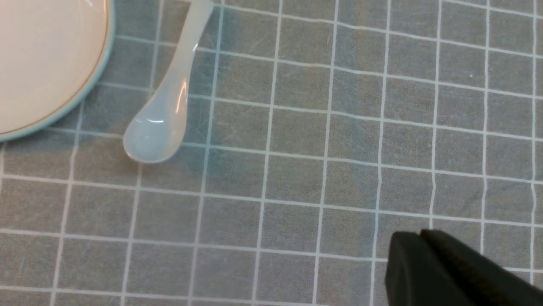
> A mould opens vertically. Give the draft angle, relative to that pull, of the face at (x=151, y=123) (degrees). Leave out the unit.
74
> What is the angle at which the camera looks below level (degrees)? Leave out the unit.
79
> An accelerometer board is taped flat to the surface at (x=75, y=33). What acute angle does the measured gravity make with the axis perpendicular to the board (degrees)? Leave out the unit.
12
